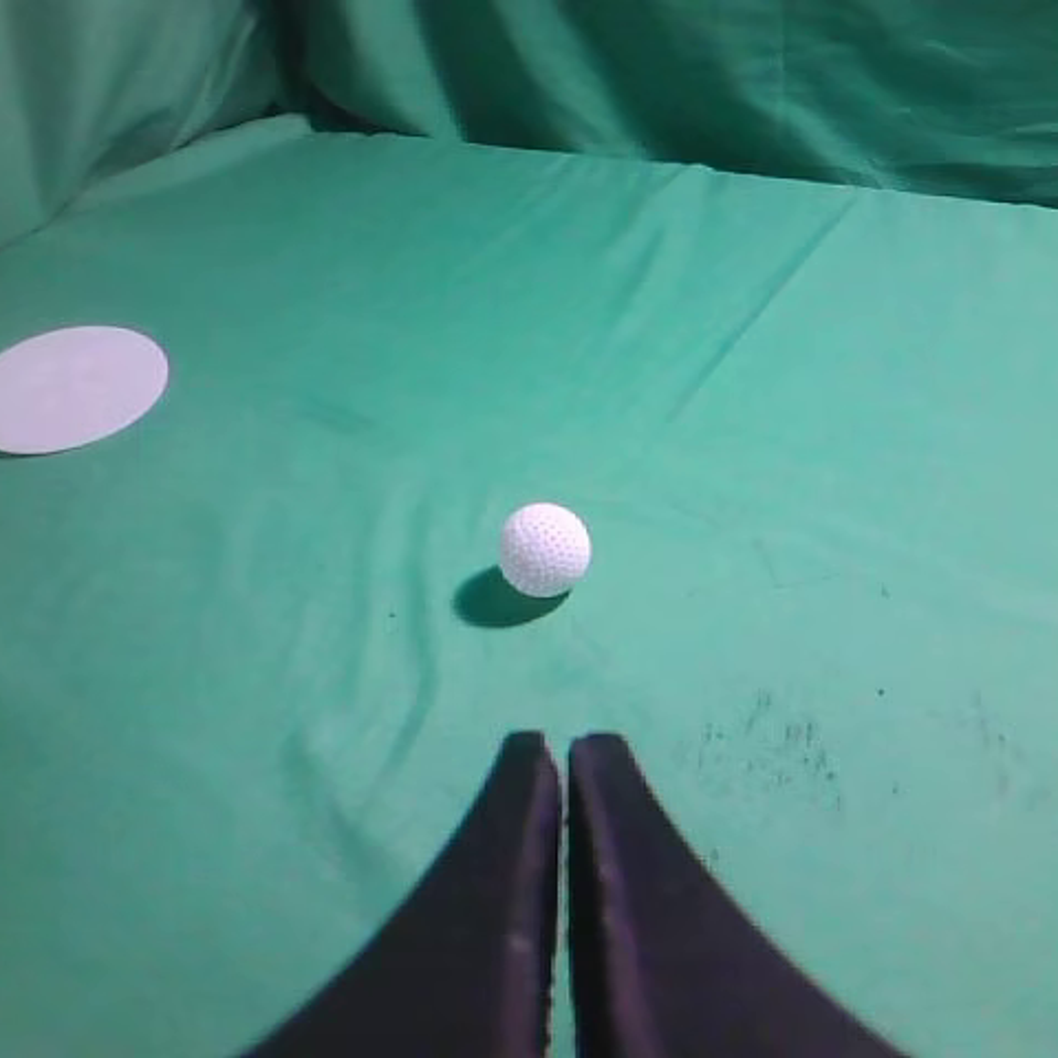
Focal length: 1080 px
<question>Please work out how wide the ball is. Tell me briefly.</question>
<answer>Something like 1.5 inches.</answer>
<question>Depth comparison between the ball and the plate: which is farther? Tell me briefly.</question>
<answer>Probably the plate.</answer>
<question>Any idea how far the plate at pixel x=65, y=391 is from the ball at pixel x=541, y=549? Tell me briefly.</question>
<answer>About 14.7 inches.</answer>
